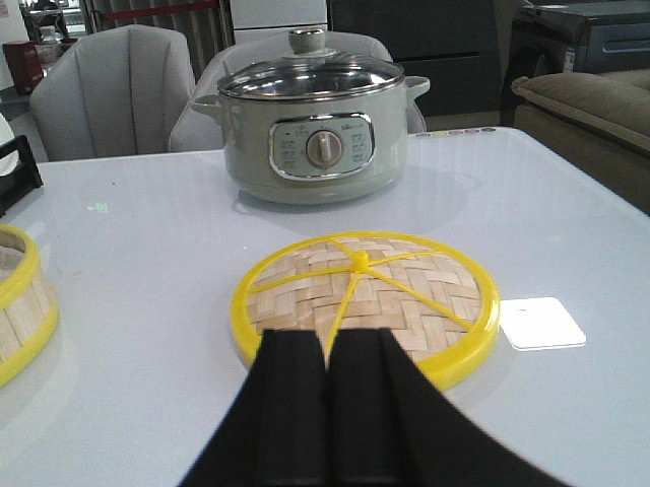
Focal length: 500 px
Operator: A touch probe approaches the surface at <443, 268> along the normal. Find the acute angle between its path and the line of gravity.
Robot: 15°
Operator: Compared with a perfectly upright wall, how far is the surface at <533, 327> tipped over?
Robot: 89°
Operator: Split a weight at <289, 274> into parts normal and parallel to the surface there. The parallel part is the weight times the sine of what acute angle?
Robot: 16°
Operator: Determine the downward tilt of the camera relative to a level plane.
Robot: 28°
